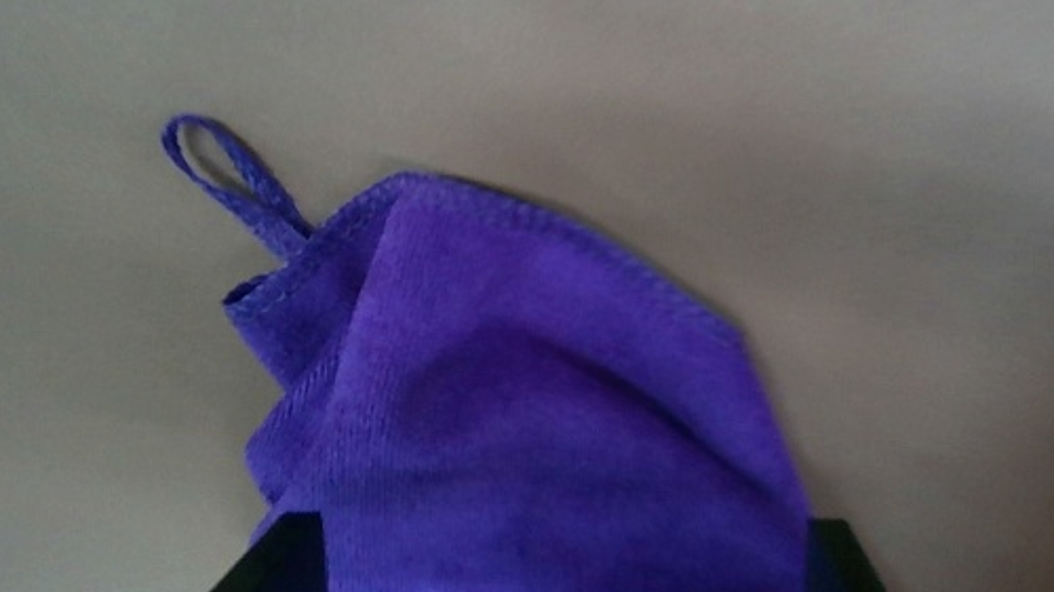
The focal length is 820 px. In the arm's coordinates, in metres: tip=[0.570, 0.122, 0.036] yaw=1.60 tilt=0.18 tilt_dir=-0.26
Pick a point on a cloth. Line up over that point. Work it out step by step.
Cloth: pixel (536, 508)
Spot straight below the gripper: (582, 479)
Offset right in the picture ≈ -0.010 m
Offset up in the picture ≈ -0.006 m
Picture right, in the arm's axes = (cos(yaw), sin(yaw)) = (cos(1.60), sin(1.60)) = (-0.029, 1.000)
Picture up, in the arm's axes = (-sin(yaw), cos(yaw)) = (-1.000, -0.029)
Move = offset right * picture right + offset up * picture up = -0.010 * (-0.029, 1.000) + (-0.006) * (-1.000, -0.029) = (0.006, -0.010) m
Goal = tip + move = (0.570, 0.122) + (0.006, -0.010) = (0.576, 0.112) m
Distance to move = sqrt(0.006^2 + (-0.010)^2) = 0.012 m
Lined up already (within 0.02 m)? 0.012 < 0.02, so yes
